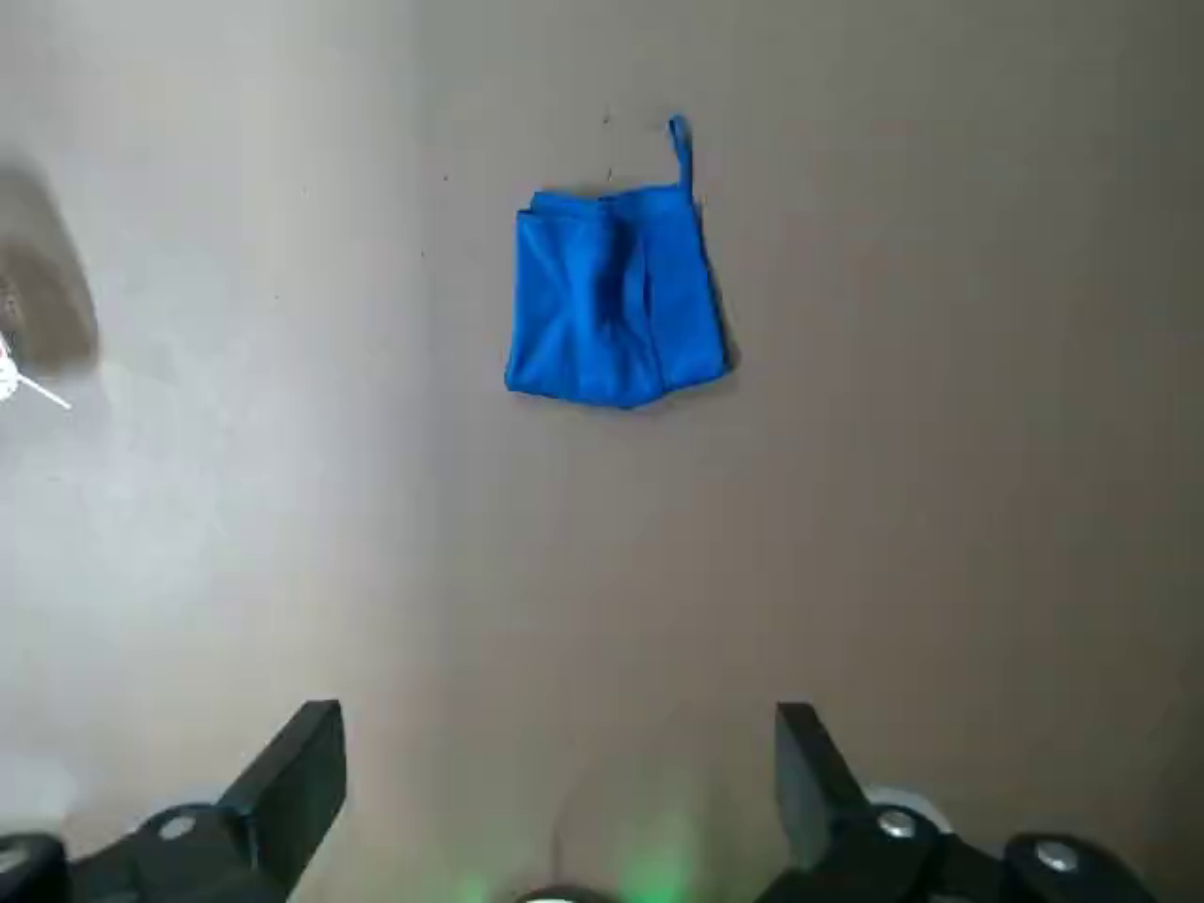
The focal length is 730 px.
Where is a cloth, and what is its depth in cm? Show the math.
Pixel: (616, 315)
Endpoints: (517, 284), (704, 254)
Span in pixels = sqrt((704 - 517)**2 + (284 - 254)**2) = 189 px
Actual span ~ 13.8 cm
Depth = focal length * actual span / span in pixels = 730 * 13.8 / 189 = 53.3 cm
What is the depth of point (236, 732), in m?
0.635
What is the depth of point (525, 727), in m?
0.633
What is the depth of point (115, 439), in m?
0.567
